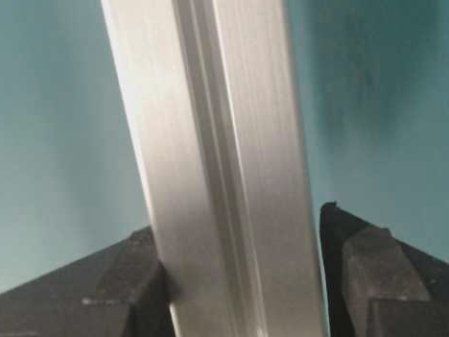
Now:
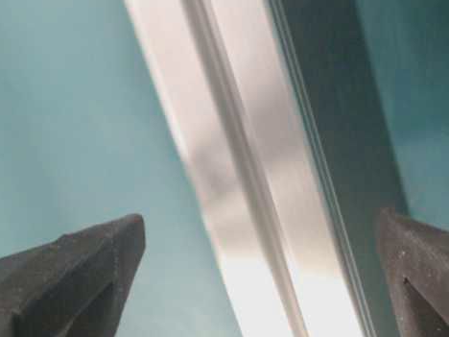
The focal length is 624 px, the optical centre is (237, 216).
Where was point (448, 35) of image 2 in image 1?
out of view
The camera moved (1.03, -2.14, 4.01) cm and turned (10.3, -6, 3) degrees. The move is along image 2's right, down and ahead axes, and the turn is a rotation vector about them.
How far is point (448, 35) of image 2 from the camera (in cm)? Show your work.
Match in image 1: out of view, so can't triangulate
Depth by eye: about 18.4 cm
